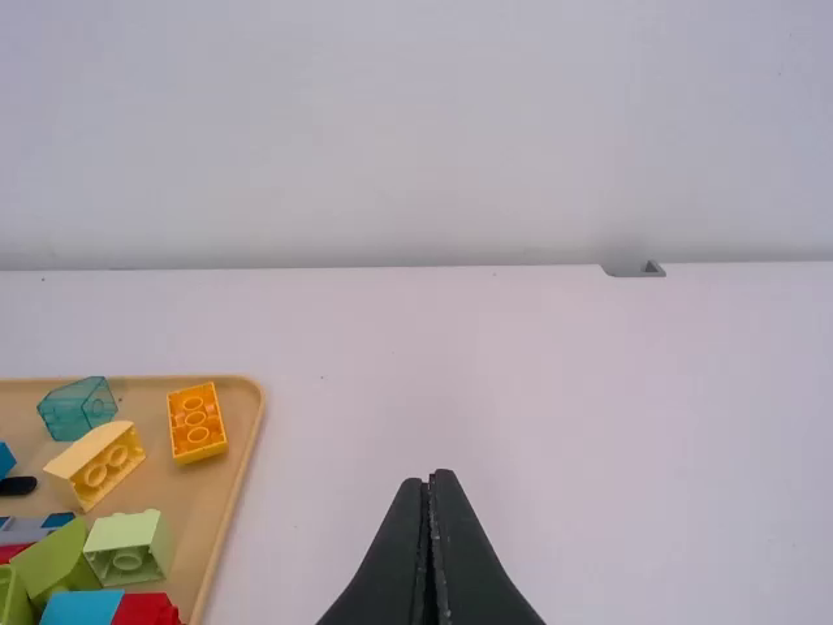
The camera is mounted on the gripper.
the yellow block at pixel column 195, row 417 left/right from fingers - left by 15 cm
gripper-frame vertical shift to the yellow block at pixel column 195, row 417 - down by 13 cm
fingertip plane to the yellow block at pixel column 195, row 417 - 20 cm
